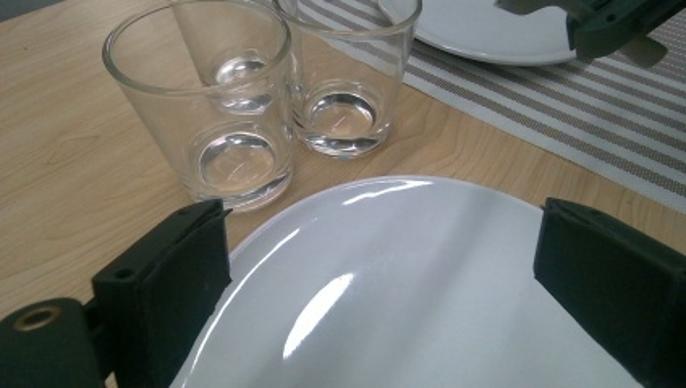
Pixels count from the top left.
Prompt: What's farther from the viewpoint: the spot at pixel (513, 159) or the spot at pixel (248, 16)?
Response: the spot at pixel (513, 159)

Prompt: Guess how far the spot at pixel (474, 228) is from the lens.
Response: 17.3 cm

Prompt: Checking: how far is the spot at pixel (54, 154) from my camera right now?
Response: 21.1 cm

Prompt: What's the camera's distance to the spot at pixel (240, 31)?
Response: 17.4 cm

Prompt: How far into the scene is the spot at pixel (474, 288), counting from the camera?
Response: 16.2 cm

